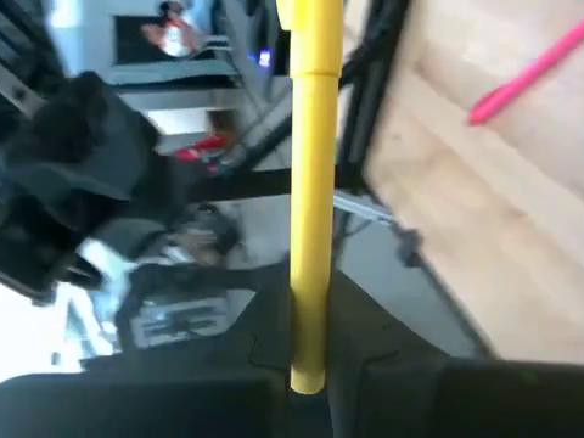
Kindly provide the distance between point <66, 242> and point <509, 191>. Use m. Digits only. 0.396
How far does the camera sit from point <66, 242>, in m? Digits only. 0.210
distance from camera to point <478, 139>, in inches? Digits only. 17.2
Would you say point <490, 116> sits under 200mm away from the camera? No.
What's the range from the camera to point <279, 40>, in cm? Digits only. 87.6
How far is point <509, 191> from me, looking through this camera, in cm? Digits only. 40.8
